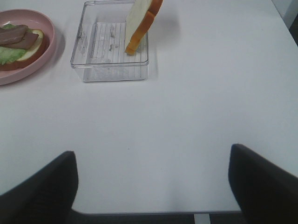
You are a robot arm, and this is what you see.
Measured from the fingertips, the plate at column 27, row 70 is 38.5 cm away.
